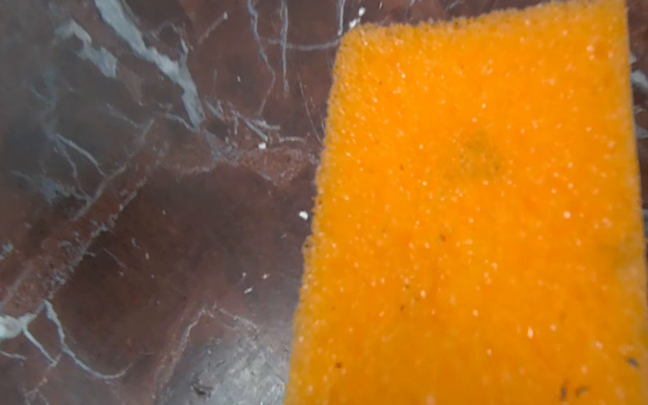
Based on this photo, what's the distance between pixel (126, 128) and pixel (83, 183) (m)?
0.026 meters
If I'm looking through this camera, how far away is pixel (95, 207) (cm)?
21.6 centimeters
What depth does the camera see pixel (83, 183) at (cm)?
21.9 centimeters
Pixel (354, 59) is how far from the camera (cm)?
11.2 centimeters
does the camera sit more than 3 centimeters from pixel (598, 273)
yep
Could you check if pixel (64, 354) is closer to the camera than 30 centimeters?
yep
